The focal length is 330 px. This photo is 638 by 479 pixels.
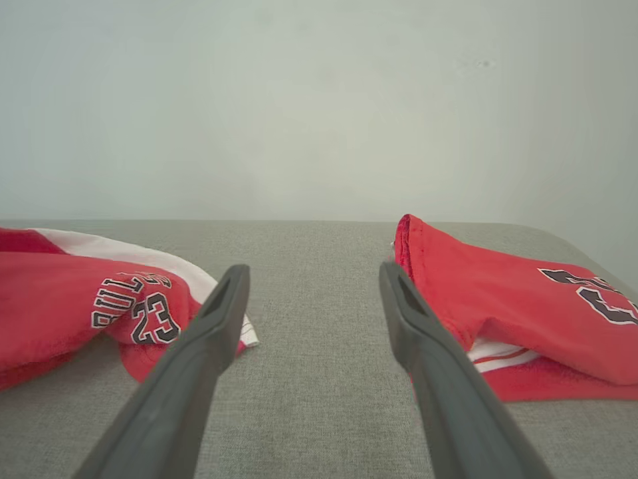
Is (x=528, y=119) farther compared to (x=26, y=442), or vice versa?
(x=528, y=119)

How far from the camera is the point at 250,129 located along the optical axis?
553 millimetres

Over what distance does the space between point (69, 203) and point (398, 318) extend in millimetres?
727

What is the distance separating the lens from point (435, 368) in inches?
2.77

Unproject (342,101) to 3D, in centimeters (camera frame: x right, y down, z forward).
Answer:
(3.8, -22.1, 53.3)

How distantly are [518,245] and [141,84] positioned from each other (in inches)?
23.77

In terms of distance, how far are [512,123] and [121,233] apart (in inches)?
24.01

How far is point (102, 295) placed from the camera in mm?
197

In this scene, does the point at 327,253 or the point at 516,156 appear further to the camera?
the point at 516,156

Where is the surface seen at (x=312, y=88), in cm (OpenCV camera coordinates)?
(-1.1, -23.8, 52.6)

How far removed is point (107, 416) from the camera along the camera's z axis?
182mm

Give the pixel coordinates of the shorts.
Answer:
(0,299)

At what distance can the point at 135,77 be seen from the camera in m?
0.524

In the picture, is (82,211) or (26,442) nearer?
(26,442)

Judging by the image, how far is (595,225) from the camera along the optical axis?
60.5 centimetres

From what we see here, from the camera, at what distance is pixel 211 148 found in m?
0.567

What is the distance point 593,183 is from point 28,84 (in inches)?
38.76

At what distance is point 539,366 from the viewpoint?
0.659ft

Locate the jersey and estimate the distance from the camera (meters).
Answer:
[531, 313], 0.217 meters
